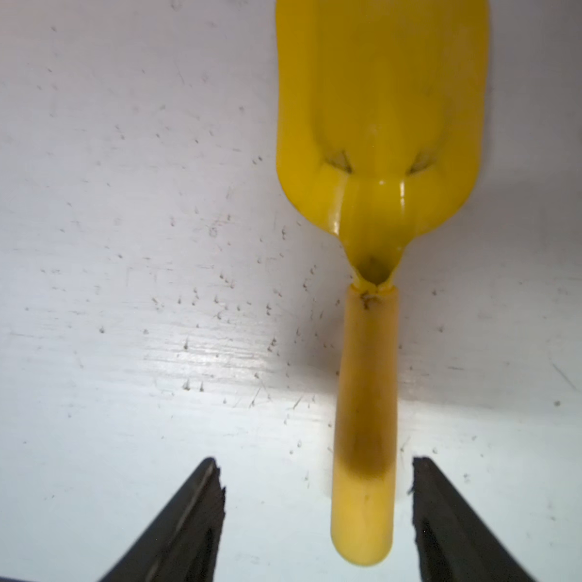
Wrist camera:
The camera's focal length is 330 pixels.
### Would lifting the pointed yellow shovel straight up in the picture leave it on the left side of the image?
no

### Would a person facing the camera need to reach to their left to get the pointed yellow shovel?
yes

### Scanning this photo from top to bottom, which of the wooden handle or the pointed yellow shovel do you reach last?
the wooden handle

